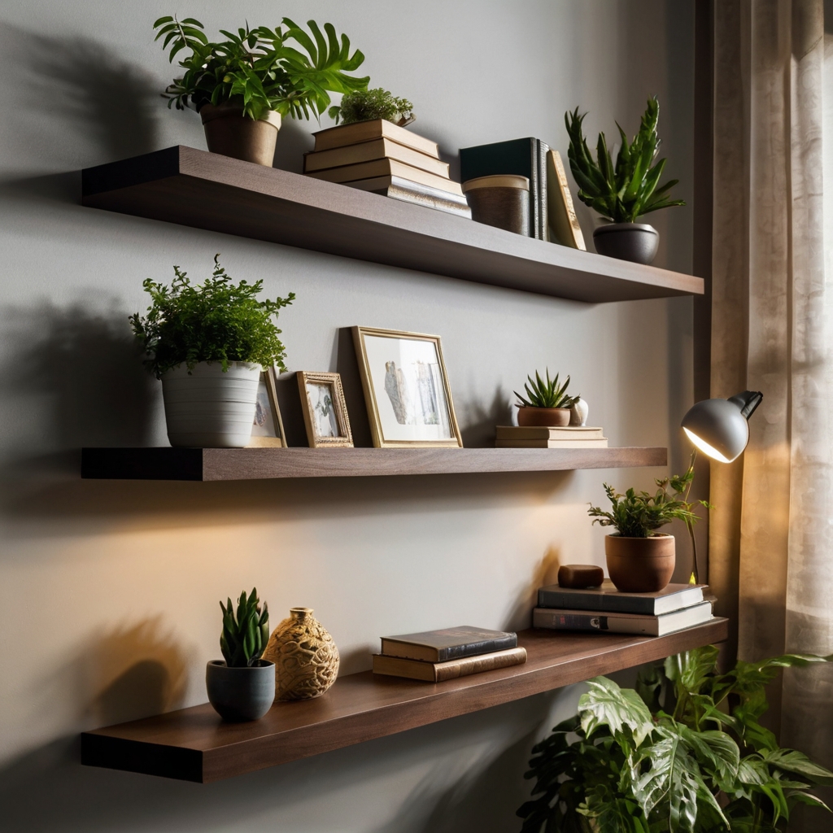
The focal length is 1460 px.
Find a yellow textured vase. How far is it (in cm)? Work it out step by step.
Location: (302, 656)
Edge pixels: (299, 608), (304, 699)
Size in the image = sqrt((304 - 299)**2 + (699 - 608)**2) = 91 px
Physical size ~ 13.9 cm
Distance from the camera = focal length * physical size / size in the image = 1460 * 13.9 / 91 = 223.0 cm
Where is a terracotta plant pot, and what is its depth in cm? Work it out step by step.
Location: (240, 133)
Edge pixels: (200, 116), (274, 146)
Size in the image = sqrt((274 - 200)**2 + (146 - 116)**2) = 80 px
Physical size ~ 11.5 cm
Distance from the camera = focal length * physical size / size in the image = 1460 * 11.5 / 80 = 209.9 cm
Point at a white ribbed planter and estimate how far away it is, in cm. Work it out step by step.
Location: (211, 404)
Edge pixels: (165, 419), (256, 390)
Size in the image = sqrt((256 - 165)**2 + (419 - 390)**2) = 96 px
Physical size ~ 13.5 cm
Distance from the camera = focal length * physical size / size in the image = 1460 * 13.5 / 96 = 205.3 cm
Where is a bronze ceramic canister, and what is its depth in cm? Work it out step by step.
Location: (499, 202)
Edge pixels: (463, 182), (528, 216)
Size in the image = sqrt((528 - 463)**2 + (216 - 182)**2) = 73 px
Physical size ~ 12.8 cm
Distance from the camera = focal length * physical size / size in the image = 1460 * 12.8 / 73 = 256.0 cm
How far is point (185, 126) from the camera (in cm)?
221.4
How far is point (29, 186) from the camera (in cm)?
203.1
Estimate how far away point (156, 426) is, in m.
2.157
